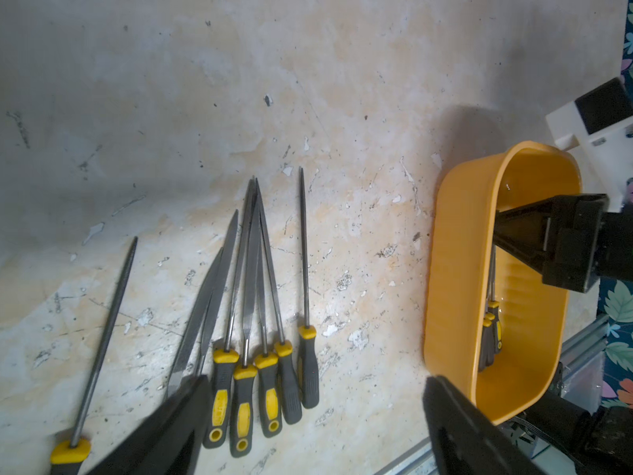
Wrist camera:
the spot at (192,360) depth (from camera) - 18.5 centimetres
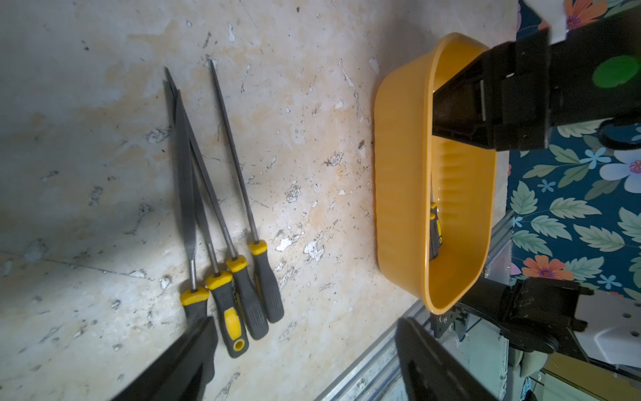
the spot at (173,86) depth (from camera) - 13.2 centimetres
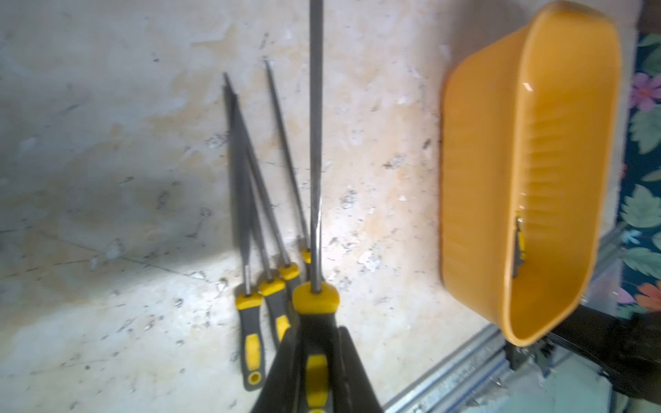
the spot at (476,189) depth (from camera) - 18.6 centimetres
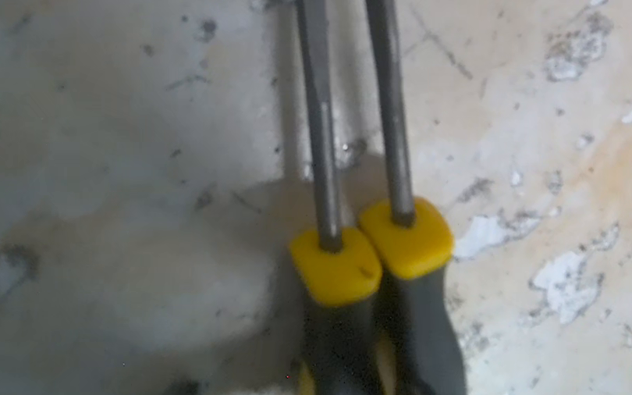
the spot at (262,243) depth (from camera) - 9.1 centimetres
